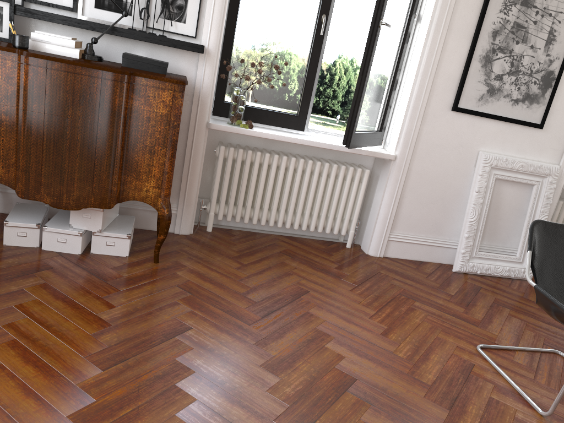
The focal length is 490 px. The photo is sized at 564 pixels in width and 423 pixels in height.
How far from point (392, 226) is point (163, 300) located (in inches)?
87.3

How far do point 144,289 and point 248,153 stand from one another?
58.3 inches

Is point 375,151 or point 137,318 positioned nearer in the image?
point 137,318

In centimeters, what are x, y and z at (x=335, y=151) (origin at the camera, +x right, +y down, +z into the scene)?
(47, -62, 432)

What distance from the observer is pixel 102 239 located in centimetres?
321

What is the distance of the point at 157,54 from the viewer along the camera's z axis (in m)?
3.42

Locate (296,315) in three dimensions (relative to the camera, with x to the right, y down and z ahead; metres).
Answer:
(0.09, 0.57, 2.98)

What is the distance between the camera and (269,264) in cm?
365

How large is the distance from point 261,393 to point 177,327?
0.63 metres

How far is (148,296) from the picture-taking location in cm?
284

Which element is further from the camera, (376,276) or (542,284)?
(376,276)

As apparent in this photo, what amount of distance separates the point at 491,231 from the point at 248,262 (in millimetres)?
2353

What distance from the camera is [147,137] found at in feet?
9.75

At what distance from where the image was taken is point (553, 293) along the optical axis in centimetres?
280

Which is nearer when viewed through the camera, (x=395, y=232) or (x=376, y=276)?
(x=376, y=276)

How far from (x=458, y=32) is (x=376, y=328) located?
240 cm

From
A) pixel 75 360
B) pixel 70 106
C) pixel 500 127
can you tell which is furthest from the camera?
pixel 500 127

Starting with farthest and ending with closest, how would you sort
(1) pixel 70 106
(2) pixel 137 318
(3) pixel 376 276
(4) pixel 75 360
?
1. (3) pixel 376 276
2. (1) pixel 70 106
3. (2) pixel 137 318
4. (4) pixel 75 360

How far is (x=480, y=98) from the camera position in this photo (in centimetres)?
399

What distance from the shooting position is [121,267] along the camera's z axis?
3.11m

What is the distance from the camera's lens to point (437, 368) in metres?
2.72

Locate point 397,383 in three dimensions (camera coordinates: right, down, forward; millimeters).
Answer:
(591, 827, 2502)

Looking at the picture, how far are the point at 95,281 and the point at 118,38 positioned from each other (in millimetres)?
1663
